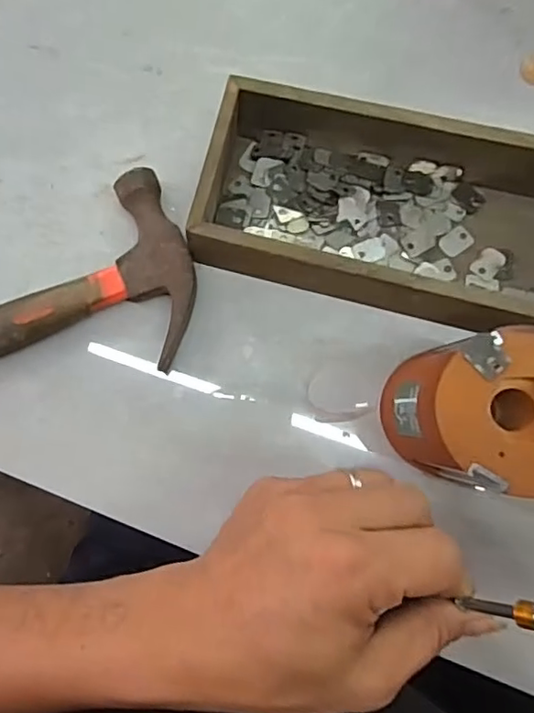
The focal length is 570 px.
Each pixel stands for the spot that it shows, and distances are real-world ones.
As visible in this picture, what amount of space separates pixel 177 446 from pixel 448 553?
0.191 meters

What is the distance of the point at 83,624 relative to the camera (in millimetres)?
238

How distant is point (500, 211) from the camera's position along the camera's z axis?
40.0 cm

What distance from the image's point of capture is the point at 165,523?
1.199 ft

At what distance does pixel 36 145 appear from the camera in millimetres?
385

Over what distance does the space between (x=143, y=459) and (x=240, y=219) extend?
0.559ft

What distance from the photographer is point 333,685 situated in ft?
0.699

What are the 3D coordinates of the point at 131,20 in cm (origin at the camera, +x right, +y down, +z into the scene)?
(-10.1, -24.5, 40.3)

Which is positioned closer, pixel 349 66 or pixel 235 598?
pixel 235 598

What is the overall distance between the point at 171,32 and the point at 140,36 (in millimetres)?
23

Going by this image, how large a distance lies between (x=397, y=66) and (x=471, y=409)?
10.33 inches

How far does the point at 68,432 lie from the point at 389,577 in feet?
0.768

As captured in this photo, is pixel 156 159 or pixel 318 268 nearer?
pixel 318 268

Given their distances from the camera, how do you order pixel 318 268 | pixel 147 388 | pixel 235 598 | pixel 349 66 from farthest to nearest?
pixel 349 66, pixel 147 388, pixel 318 268, pixel 235 598

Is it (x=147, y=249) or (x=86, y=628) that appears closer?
(x=86, y=628)

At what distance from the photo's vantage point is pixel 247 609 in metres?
0.215

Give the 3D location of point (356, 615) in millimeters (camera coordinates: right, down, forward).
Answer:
(28, 90, 209)

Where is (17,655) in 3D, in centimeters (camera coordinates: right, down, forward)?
(-10.8, 12.9, 23.3)

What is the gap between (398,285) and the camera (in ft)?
1.094

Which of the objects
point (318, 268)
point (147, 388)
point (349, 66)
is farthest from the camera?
point (349, 66)

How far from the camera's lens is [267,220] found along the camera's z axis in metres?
0.376

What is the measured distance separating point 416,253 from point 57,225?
243 millimetres

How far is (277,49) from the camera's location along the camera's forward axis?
41.3cm
